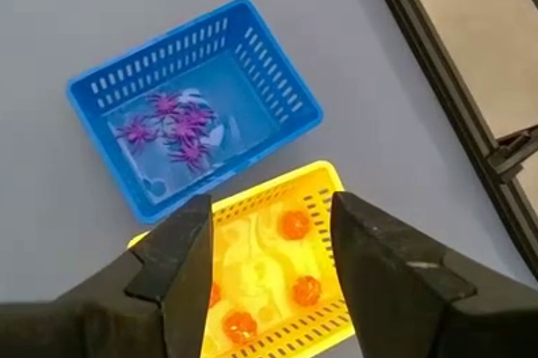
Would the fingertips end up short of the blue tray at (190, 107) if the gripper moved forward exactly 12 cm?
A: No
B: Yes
B
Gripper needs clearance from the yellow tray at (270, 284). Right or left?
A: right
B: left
B
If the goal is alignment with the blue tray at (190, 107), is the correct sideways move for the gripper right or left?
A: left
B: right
A
